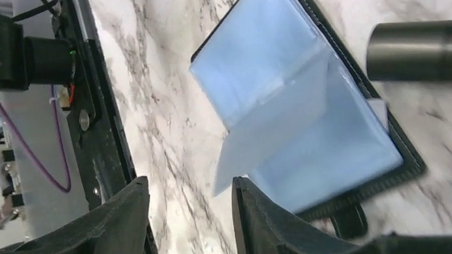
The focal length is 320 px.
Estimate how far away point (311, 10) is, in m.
0.188
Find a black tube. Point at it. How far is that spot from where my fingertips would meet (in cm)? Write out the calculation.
Where the fingertips would meet: at (192, 184), depth ≈ 14.9 cm
Black tube: at (420, 53), depth ≈ 13.4 cm
Ahead = object depth − fingertip depth = 13.4 − 14.9 = -1.5 cm
Right of the fingertips ≈ 9.8 cm
Down from the fingertips ≈ -5.8 cm
Straight-line distance = √(ahead² + right² + down²) = √((-1.5)² + 9.8² + (-5.8)²) = 11.5 cm
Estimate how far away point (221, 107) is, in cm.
24.8
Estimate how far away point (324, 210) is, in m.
0.193
